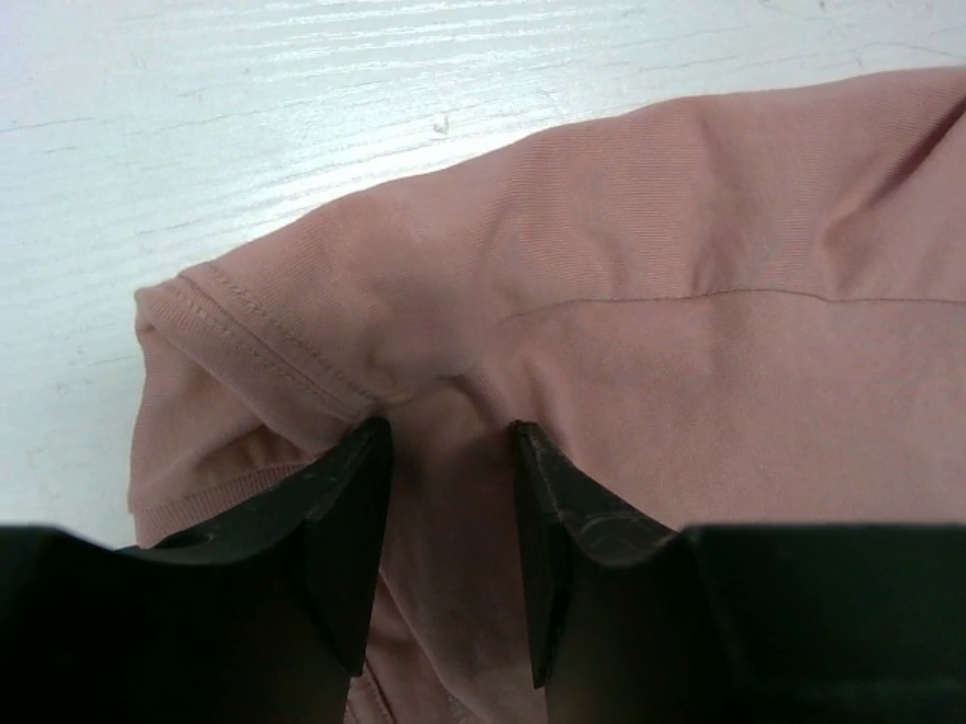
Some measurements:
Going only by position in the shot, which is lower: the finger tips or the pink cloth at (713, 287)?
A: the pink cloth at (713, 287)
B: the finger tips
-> B
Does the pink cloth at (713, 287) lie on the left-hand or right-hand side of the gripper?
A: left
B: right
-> B
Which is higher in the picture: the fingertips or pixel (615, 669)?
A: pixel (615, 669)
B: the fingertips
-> B
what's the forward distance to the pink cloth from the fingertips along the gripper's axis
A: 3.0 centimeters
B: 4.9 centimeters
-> A
